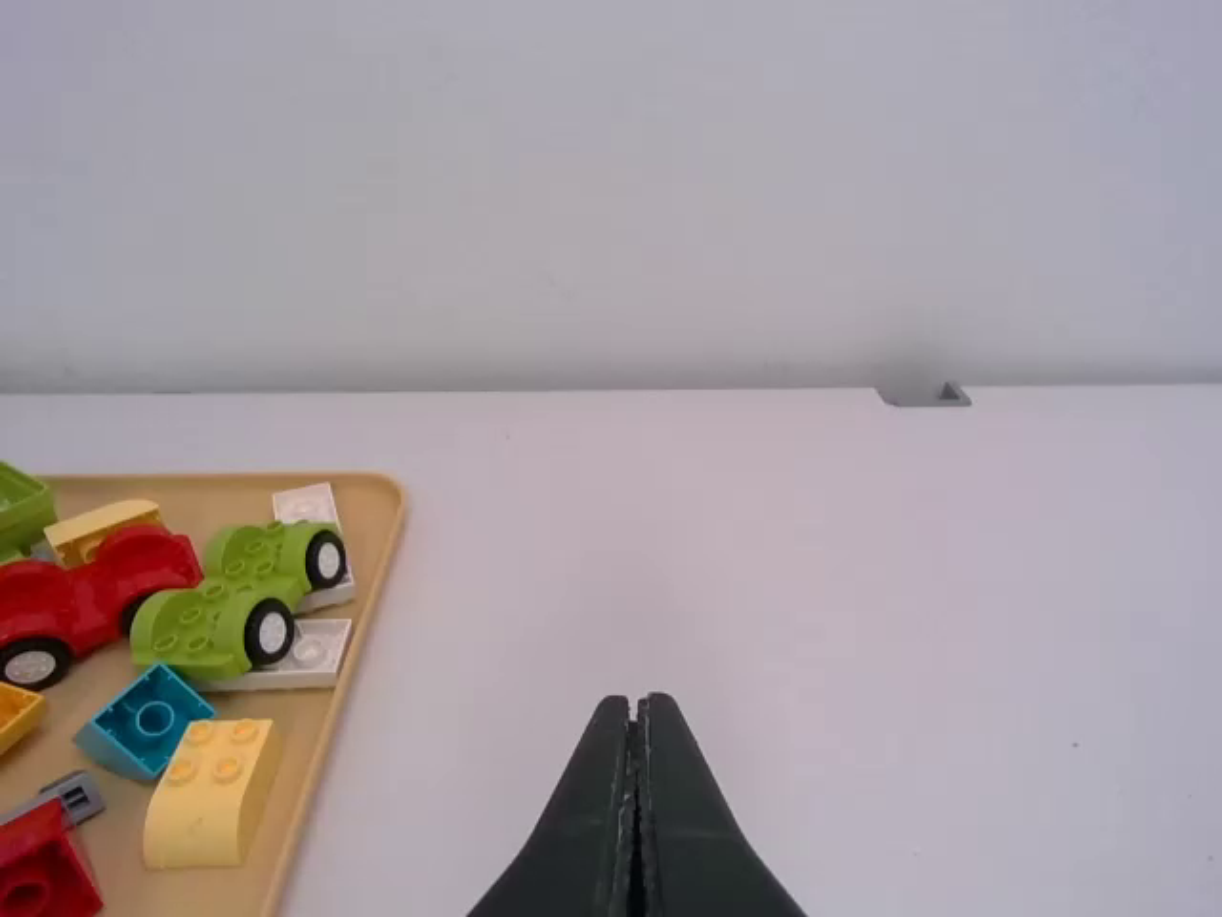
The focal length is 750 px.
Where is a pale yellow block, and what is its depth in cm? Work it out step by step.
Location: (209, 795)
Edge pixels: (163, 775), (261, 813)
Span in the image = √((261 - 163)² + (813 - 775)²) = 105 px
Real span ≈ 3.7 cm
Distance = focal length · real span / span in the image = 750 · 3.7 / 105 = 26.4 cm
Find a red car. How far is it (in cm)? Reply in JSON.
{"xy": [84, 598], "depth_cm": 34.0}
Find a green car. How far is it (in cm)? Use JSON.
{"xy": [228, 608], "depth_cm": 30.8}
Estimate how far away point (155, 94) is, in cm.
47.3
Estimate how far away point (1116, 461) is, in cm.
49.0
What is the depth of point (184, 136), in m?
0.49
